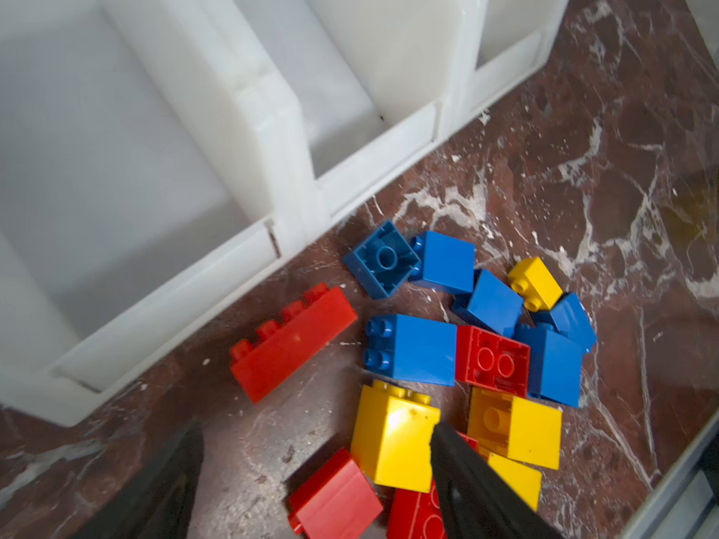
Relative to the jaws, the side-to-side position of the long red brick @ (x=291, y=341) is 1 centimeter to the left.
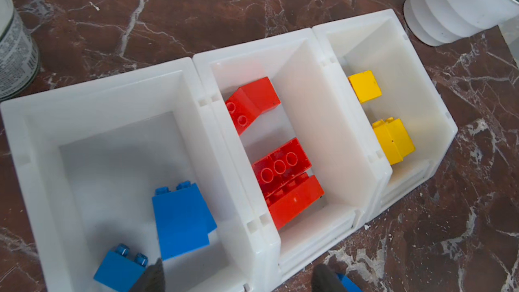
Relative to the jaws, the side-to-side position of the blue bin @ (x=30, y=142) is 12 centimeters to the left.
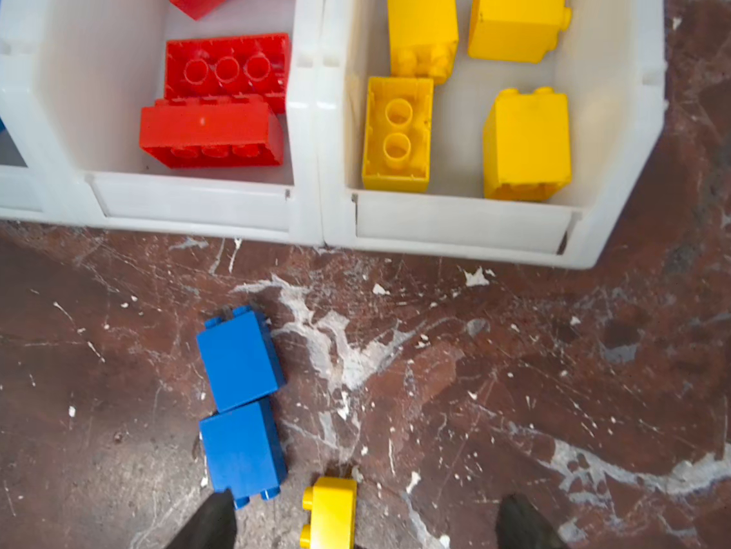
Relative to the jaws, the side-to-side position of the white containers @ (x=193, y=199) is 7 centimeters to the left.
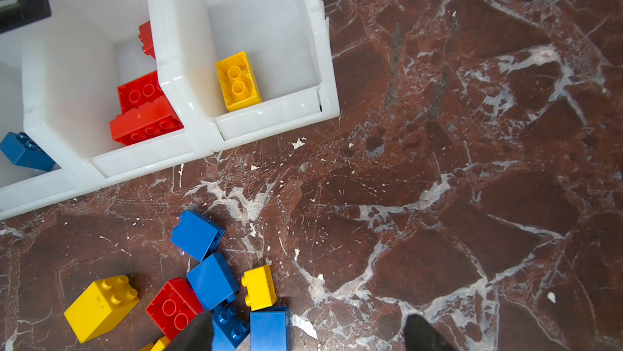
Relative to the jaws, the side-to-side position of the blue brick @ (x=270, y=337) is 3 centimeters to the left.
